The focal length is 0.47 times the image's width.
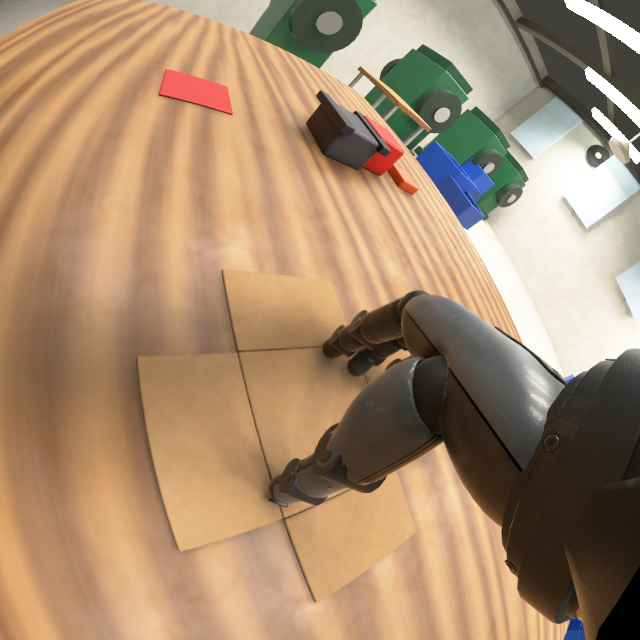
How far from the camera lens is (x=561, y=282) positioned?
581.5 cm

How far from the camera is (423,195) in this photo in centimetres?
63.5

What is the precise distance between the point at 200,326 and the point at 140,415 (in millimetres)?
64

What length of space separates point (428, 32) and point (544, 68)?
429.2cm

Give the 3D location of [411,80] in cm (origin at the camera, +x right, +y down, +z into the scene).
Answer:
(134.6, -352.3, 332.7)

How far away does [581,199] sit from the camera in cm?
507.2

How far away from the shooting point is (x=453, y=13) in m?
3.534

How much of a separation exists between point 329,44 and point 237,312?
3570 millimetres

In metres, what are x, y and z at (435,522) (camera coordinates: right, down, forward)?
(0.097, 0.170, 0.202)

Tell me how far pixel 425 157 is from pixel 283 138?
14.672 feet

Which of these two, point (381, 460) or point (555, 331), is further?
point (555, 331)

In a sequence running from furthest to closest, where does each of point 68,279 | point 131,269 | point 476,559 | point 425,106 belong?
1. point 425,106
2. point 476,559
3. point 131,269
4. point 68,279

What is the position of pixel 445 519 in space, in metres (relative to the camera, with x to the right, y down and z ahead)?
(0.110, 0.176, 0.210)

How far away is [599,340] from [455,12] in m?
8.098

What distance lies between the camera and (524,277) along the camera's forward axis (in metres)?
6.600

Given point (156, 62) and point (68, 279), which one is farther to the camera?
point (156, 62)

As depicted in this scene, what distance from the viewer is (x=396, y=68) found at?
349.6 cm

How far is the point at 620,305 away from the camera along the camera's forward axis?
4.590m

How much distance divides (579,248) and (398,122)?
18.460 feet

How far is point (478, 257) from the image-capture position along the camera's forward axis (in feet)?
2.269

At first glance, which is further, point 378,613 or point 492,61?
point 492,61

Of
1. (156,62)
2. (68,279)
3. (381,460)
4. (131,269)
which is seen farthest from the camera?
(156,62)

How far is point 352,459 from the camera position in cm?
9.4
